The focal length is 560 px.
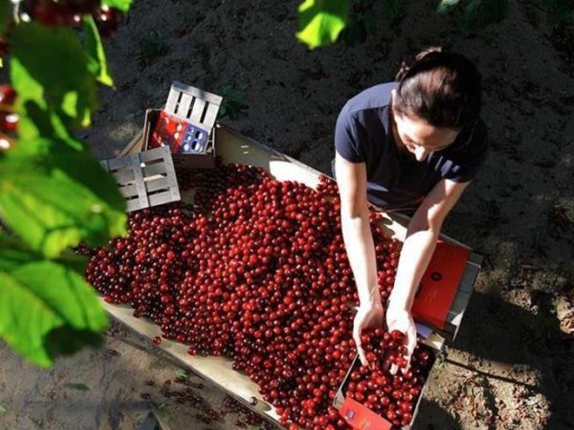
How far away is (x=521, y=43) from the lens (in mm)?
3734

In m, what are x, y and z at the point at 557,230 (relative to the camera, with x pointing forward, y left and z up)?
(3.27, -1.55, -0.09)

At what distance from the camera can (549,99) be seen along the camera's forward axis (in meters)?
3.58

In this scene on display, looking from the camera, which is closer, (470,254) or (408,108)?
(408,108)

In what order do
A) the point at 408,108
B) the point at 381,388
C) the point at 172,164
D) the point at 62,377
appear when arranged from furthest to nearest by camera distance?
1. the point at 62,377
2. the point at 172,164
3. the point at 381,388
4. the point at 408,108

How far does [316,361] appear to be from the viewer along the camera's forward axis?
7.40 feet

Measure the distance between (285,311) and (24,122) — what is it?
1.71 metres

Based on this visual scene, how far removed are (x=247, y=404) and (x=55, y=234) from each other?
1.75 m

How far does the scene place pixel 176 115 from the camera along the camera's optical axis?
2.72 m

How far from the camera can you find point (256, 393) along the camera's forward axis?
2278 mm

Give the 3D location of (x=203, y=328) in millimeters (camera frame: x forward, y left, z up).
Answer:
(2339, 356, -483)

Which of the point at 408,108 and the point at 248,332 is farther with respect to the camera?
the point at 248,332

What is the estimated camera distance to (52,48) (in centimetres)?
73

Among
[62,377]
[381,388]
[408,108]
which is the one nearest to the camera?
[408,108]

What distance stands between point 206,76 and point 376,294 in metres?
2.22

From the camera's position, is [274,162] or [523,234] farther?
[523,234]

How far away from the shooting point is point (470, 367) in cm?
299

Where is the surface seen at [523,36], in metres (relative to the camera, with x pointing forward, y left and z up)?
(3.76, -1.56, 1.19)

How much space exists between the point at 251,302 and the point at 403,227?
0.73 m

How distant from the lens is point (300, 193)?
2567mm

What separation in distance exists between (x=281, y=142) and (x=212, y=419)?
1701mm

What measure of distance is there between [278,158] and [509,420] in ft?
5.83

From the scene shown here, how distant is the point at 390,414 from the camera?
204cm
